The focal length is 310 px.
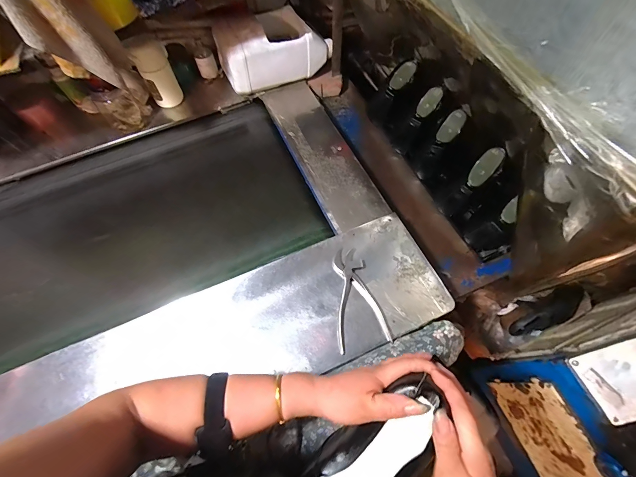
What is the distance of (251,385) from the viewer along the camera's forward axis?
36.4 cm

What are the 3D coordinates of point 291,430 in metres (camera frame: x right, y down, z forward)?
(-0.037, 0.269, 0.432)

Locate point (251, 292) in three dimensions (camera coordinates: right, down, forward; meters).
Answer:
(-0.124, 0.102, 0.578)

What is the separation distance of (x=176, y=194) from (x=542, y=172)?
71.1cm

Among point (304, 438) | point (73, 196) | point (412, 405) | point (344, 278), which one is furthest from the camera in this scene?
point (73, 196)

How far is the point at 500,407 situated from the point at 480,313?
28.2 cm

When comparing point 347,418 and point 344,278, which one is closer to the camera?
point 347,418

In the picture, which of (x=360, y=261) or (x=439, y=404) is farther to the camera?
(x=360, y=261)

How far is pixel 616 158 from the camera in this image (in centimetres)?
34.2

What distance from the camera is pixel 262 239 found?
0.657 metres

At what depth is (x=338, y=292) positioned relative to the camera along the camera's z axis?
57.4 centimetres

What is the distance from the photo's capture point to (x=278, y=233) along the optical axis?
0.659 metres

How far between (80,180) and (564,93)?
959mm

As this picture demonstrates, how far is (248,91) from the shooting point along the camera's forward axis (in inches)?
32.55

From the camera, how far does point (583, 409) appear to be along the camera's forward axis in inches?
25.25

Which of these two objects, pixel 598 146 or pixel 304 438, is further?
pixel 304 438

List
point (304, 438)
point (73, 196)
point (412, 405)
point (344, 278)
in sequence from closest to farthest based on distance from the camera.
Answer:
point (412, 405) < point (304, 438) < point (344, 278) < point (73, 196)

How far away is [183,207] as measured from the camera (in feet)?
2.325

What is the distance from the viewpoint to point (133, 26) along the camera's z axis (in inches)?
22.90

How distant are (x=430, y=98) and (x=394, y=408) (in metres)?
0.698

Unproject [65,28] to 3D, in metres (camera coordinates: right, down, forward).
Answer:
(-0.387, -0.323, 0.472)

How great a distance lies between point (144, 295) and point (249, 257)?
0.222 meters

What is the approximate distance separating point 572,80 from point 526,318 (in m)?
0.762
